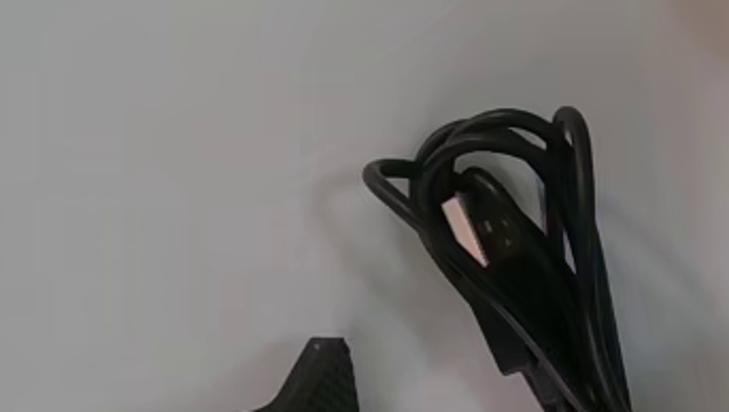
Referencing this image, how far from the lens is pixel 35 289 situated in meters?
0.154

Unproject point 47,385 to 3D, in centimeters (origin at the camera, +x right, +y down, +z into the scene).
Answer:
(-4.7, 2.8, 15.2)

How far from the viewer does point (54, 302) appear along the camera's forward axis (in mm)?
155

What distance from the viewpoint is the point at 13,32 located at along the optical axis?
15.9cm

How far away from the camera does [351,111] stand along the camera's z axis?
6.61 inches

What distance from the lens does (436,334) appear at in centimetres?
16.5

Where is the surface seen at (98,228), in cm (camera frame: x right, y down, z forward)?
(-4.0, 0.4, 15.8)

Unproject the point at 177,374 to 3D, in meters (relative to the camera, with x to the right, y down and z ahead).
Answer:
(-0.029, 0.027, 0.156)

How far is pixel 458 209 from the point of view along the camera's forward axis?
16.0 centimetres

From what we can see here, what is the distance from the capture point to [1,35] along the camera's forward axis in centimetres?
15.9

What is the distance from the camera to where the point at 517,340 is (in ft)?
0.507

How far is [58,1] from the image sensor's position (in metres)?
0.161
